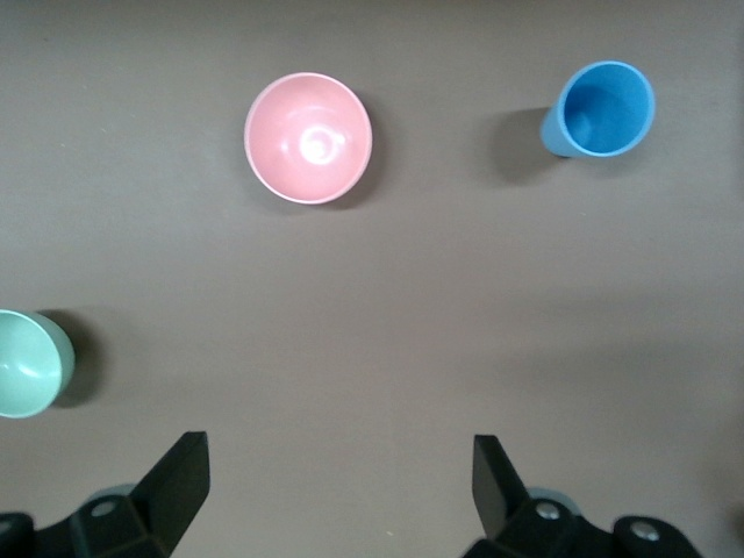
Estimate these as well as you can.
(1) Would you say the pink bowl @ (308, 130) is left or right of the gripper?
A) left B) right
Solution: A
(2) In the direction the fingers point, how far is the pink bowl ahead of the jaws?
A) 38 centimetres B) 63 centimetres
Solution: A
(3) Which way, up or down in its own camera frame, should the end effector shift to point directly at the pink bowl?
A) up B) down
Solution: A
